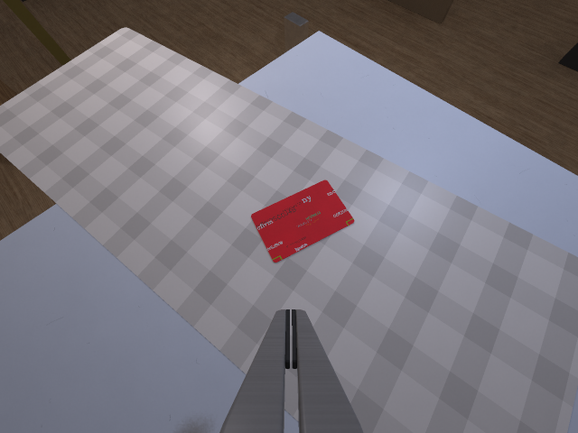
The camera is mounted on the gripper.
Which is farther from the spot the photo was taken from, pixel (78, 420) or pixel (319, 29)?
Pixel (319, 29).
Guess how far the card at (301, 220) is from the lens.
0.232 m.
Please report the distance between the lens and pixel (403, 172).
0.251 m.
